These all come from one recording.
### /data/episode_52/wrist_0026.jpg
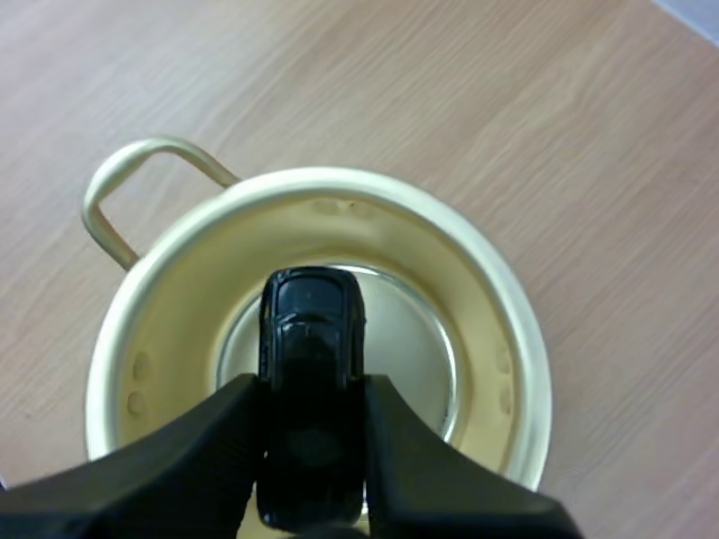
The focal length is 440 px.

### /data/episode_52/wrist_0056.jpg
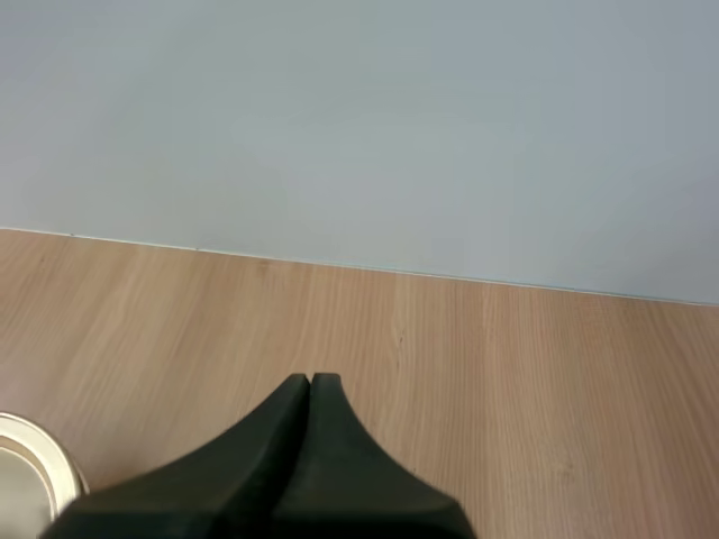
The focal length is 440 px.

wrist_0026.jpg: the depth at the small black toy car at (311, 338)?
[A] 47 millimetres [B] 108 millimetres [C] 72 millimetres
B
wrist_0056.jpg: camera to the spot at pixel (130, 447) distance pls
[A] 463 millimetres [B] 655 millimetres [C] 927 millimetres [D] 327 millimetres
D
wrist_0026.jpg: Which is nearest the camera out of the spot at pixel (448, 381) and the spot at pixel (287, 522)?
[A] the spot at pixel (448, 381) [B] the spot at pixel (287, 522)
B
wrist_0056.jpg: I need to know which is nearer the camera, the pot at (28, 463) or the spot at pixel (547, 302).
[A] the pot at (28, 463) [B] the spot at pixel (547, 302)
A
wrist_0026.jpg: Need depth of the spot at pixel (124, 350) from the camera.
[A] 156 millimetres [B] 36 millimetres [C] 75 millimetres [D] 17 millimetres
A
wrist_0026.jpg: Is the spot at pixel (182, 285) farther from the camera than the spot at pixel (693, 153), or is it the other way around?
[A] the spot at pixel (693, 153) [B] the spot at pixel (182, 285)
A
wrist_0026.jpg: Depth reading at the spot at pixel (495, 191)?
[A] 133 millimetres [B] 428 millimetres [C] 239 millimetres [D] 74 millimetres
C
